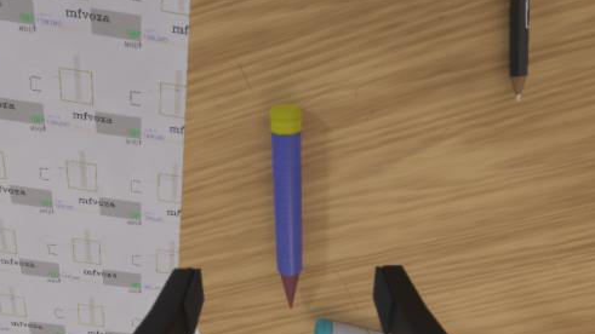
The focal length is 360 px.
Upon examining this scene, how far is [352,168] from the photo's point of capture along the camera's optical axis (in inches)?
8.56

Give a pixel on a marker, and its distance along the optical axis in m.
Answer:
[287,194], 0.205 m

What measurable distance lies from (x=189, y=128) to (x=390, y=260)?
15.6cm

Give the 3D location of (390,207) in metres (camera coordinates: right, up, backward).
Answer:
(0.059, -0.025, -0.228)

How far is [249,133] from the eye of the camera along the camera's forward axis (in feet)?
0.68

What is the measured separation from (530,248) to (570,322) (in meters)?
0.07

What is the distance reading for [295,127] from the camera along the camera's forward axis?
192 millimetres

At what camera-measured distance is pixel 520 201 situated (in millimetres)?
226

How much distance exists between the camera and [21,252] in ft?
0.79

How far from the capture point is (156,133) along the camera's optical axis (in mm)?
208

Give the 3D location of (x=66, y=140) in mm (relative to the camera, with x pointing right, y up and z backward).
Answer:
(-138, 16, -210)

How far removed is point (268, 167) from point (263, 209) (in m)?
0.03

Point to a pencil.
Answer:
(519, 10)

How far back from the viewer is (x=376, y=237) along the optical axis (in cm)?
23.6

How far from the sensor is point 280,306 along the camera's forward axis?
0.26 meters
